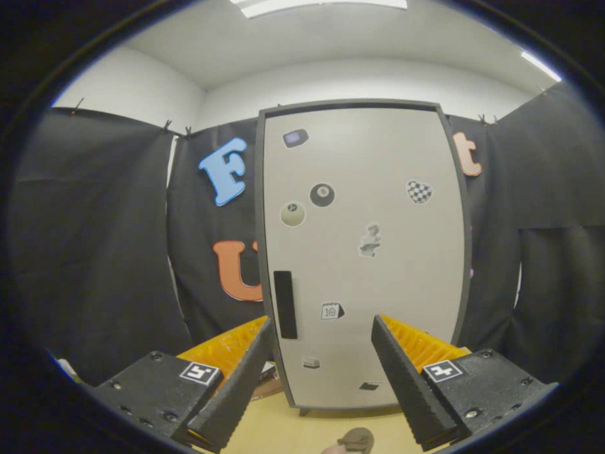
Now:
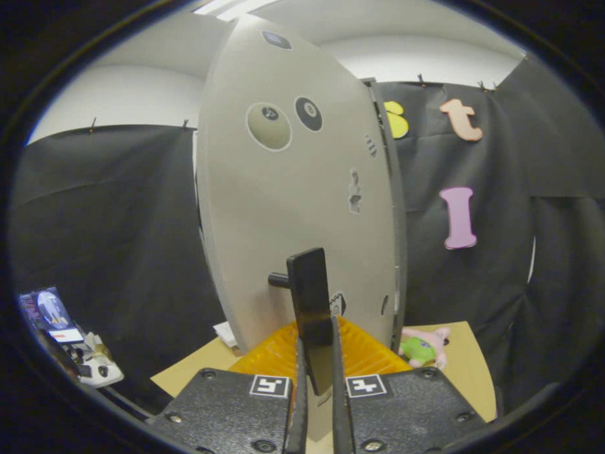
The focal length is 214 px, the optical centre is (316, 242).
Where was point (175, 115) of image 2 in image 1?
[158, 113]
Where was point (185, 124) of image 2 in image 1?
[167, 126]
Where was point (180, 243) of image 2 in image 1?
[149, 263]
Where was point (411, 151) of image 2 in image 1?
hidden
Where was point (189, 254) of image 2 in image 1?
[158, 276]
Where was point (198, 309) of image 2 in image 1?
[167, 338]
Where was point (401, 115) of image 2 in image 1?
hidden
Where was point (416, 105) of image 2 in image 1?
hidden
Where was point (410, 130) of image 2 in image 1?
hidden
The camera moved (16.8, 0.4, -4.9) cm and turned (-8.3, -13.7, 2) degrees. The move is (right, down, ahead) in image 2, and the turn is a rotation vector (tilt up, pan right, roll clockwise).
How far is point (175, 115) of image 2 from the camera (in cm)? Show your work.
Same point in image 1: (158, 113)
Lens distortion: too large to triangulate
Depth by eye ≈ 98.6 cm
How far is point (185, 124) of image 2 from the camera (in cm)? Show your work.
Same point in image 1: (167, 126)
Lens distortion: too large to triangulate
Depth by eye ≈ 100.4 cm
